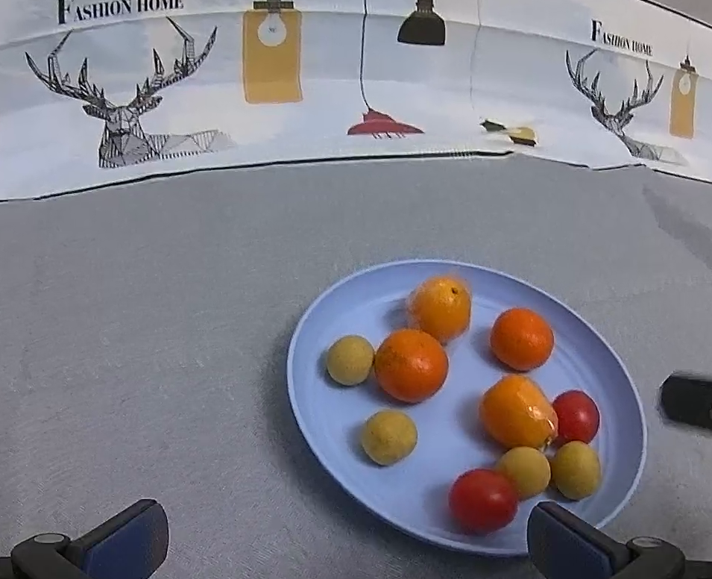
I need to know: is the spot at pixel [259, 173] nearer the camera than the spot at pixel [283, 461] is? Return a boolean.
false
Which sits in front relative to the camera, the spot at pixel [418, 54] or the spot at pixel [455, 358]?
the spot at pixel [455, 358]
Let me know the depth of the spot at pixel [487, 245]. Measure in meters.
~0.423 m
Tell me how far into the scene the spot at pixel [250, 141] sits, measured from the camera. Measure in meters.
~0.495 m
